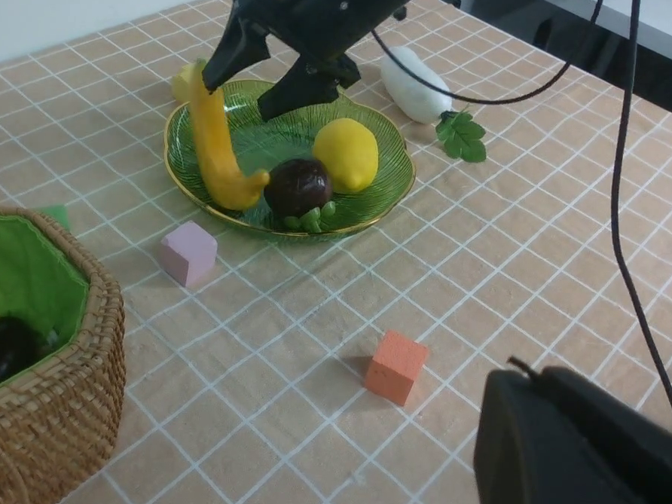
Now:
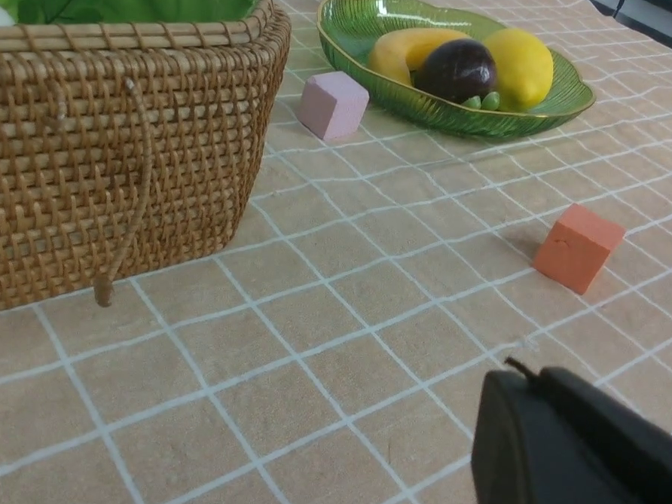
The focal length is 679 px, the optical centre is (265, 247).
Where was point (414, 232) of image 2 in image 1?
[267, 379]
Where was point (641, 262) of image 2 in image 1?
[454, 349]
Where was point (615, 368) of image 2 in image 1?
[425, 482]
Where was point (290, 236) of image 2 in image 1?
[164, 423]
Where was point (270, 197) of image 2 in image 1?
[143, 382]
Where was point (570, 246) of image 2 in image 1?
[386, 375]
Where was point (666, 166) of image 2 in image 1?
[485, 217]
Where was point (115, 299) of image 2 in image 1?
out of view
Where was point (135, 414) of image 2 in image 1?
out of view
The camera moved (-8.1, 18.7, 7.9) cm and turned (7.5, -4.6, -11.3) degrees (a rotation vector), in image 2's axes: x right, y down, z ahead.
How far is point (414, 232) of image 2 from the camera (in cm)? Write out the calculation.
In image 1: (267, 379)
Lens distortion: small
With the camera's turn undone = (267, 379) rotated by (-7.5, 4.6, 11.3) degrees = (286, 477)
Disparity in y = 477 - 232 = 245 px
Pixels from centre = 477 - 247 = 230 px
Depth = (focal length * move down - pixels from centre * move ahead) / disparity = (679 * 18.7 - 230 * 7.9) / 245 = (12697.3 - 1817) / 245 = 10880.3 / 245 = 44.4 cm
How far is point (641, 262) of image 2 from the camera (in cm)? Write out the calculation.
In image 1: (454, 349)
Lens distortion: small
With the camera's turn undone = (454, 349) rotated by (-7.5, 4.6, 11.3) degrees = (487, 489)
Disparity in y = 489 - 262 = 227 px
Pixels from centre = 489 - 247 = 242 px
Depth = (focal length * move down - pixels from centre * move ahead) / disparity = (679 * 18.7 - 242 * 7.9) / 227 = (12697.3 - 1911.8) / 227 = 10785.5 / 227 = 47.5 cm
